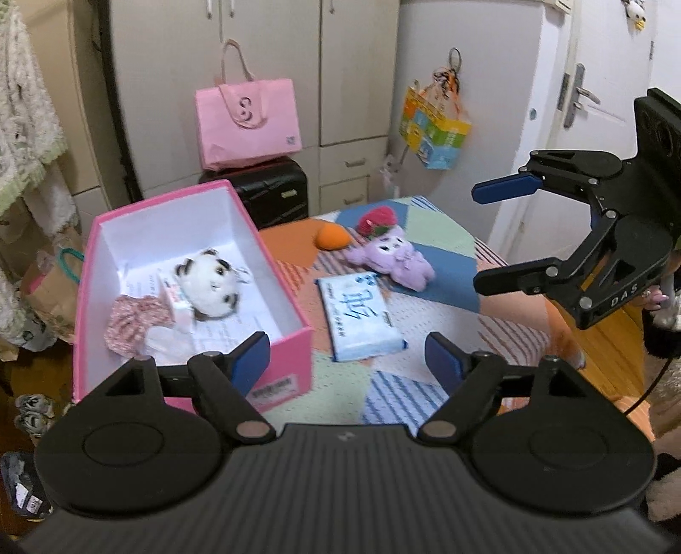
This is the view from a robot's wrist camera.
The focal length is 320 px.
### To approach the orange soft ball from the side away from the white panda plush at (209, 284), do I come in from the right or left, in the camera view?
right

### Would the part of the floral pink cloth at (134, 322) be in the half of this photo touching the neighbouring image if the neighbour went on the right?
no

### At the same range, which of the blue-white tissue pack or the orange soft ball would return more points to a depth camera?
the blue-white tissue pack

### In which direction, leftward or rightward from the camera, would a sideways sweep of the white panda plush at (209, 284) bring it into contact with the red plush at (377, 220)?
rightward

